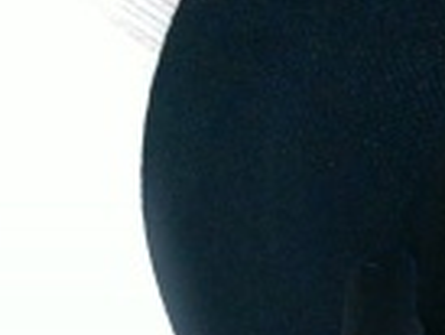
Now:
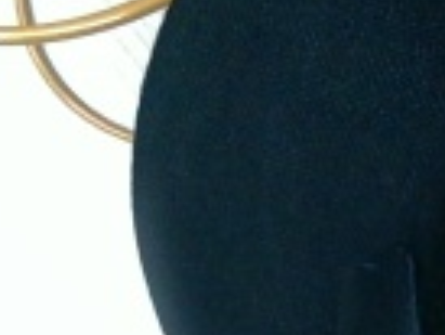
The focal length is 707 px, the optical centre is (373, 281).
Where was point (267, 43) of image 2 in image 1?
moved
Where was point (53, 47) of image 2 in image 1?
out of view
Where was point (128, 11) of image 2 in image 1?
out of view
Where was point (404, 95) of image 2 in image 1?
moved
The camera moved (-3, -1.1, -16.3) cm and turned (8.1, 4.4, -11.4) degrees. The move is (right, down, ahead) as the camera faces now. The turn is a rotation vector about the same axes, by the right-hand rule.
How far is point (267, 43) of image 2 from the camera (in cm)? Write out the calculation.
Match in image 1: it moved, so can't triangulate
Depth: about 13.3 cm
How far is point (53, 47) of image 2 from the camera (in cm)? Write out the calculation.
Match in image 1: out of view, so can't triangulate
Depth: about 34.0 cm
